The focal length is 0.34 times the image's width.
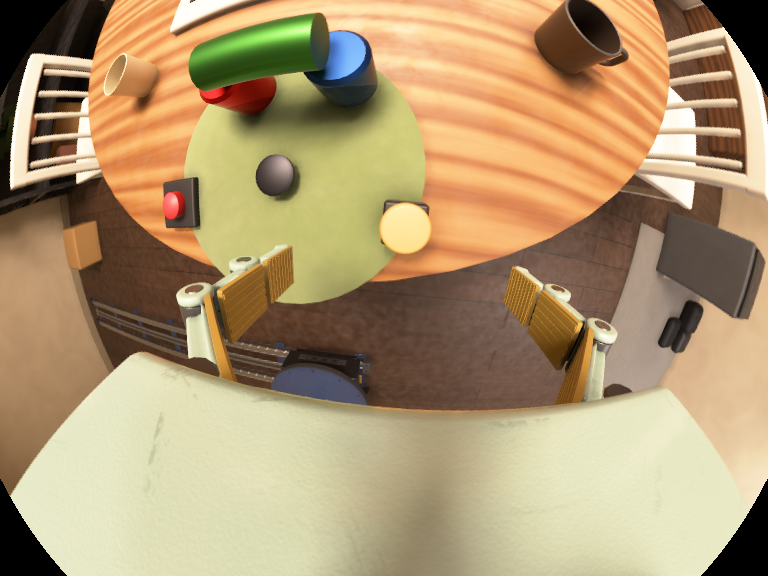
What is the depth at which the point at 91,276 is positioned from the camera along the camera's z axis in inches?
49.72

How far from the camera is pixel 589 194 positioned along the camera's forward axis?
0.902ft

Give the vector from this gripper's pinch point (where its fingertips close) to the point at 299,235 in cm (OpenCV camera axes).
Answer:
(-12.3, -5.6, 11.7)

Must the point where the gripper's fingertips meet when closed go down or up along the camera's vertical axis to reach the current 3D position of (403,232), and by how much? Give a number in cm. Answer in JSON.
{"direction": "up", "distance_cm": 4.3}

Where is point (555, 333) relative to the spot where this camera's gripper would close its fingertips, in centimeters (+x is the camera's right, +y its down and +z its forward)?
(8.6, 3.8, -7.3)

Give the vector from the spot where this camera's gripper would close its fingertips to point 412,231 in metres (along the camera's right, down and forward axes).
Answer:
(0.014, -0.044, 0.049)

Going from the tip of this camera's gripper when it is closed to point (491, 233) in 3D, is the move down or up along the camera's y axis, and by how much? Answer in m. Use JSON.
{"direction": "up", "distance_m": 0.060}

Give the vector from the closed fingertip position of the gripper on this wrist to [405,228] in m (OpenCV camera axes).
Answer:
(0.007, -0.047, 0.048)

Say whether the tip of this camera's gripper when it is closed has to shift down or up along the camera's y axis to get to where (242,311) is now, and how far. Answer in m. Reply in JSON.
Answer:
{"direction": "down", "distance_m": 0.024}

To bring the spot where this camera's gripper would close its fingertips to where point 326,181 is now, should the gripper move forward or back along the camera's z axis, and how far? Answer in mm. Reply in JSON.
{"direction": "forward", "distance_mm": 89}

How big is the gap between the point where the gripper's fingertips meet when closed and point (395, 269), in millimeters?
139

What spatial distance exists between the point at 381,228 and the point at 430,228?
0.048 m

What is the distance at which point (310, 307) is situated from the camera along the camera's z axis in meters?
1.217

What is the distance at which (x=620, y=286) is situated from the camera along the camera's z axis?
107.5 centimetres

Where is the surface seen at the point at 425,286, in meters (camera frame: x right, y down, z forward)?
(0.185, -0.007, 1.144)

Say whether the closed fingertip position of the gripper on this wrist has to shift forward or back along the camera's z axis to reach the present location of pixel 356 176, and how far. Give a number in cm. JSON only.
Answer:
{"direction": "forward", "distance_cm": 8.6}

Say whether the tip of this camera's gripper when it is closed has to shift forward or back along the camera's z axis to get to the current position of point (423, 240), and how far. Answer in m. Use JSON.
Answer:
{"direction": "forward", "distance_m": 0.051}

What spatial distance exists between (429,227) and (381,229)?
0.155 ft

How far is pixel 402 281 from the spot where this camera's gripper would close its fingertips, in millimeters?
944

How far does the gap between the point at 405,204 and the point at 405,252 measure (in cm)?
4.8
